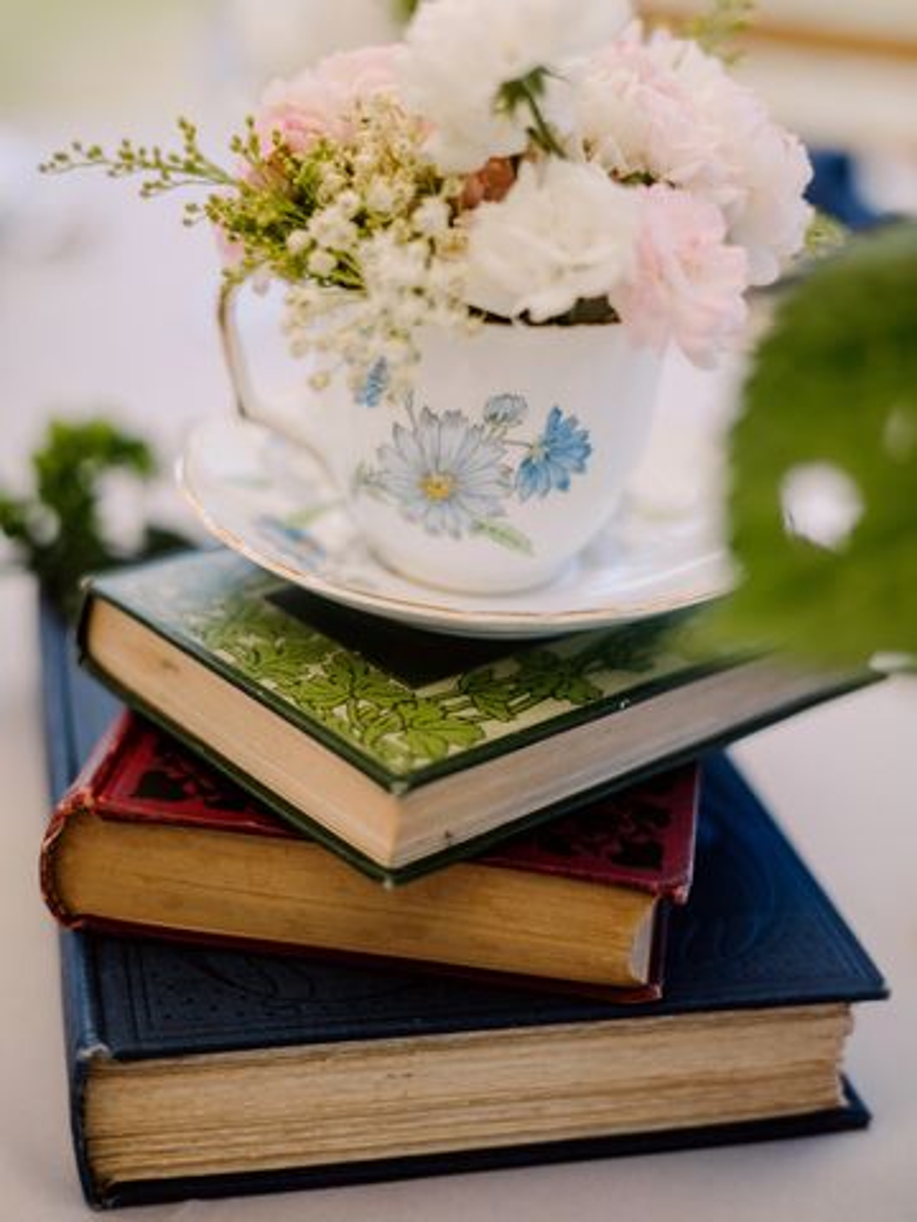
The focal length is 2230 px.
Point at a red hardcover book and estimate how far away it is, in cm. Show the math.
Location: (317, 902)
Edge pixels: (47, 841), (683, 897)
Size in pixels = √((683 - 47)² + (897 - 841)²) = 638 px
Physical size ≈ 14.5 cm
Depth = focal length × physical size / size in pixels = 2230 × 14.5 / 638 = 50.7 cm
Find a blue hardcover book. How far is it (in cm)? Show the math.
Location: (449, 1045)
Edge pixels: (75, 1052), (877, 991)
Size in pixels = √((877 - 75)² + (1052 - 991)²) = 804 px
Physical size ≈ 18.0 cm
Depth = focal length × physical size / size in pixels = 2230 × 18.0 / 804 = 49.9 cm
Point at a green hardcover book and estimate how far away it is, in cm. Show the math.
Location: (411, 703)
Edge pixels: (90, 665), (862, 681)
Size in pixels = √((862 - 90)² + (681 - 665)²) = 772 px
Physical size ≈ 17.9 cm
Depth = focal length × physical size / size in pixels = 2230 × 17.9 / 772 = 51.7 cm
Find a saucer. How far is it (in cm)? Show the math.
Location: (342, 566)
Edge pixels: (184, 490), (724, 591)
Size in pixels = √((724 - 184)² + (591 - 490)²) = 549 px
Physical size ≈ 14.2 cm
Depth = focal length × physical size / size in pixels = 2230 × 14.2 / 549 = 57.7 cm
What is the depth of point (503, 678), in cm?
52.2
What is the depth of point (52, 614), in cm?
66.2
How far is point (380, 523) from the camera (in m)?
0.55
